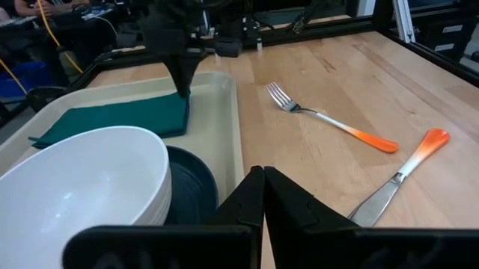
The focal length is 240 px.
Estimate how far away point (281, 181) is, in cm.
8.8
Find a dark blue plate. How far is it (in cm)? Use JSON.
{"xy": [193, 205], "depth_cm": 24.0}
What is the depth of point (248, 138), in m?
0.339
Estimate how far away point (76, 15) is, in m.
1.427
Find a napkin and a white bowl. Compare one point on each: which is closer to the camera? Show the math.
Napkin: pixel (159, 114), depth ≈ 39.1 cm
White bowl: pixel (88, 183), depth ≈ 24.1 cm
Compare the depths: 24.1 < 39.1
Closer: white bowl
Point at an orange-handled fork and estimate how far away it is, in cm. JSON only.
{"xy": [385, 145], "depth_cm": 29.5}
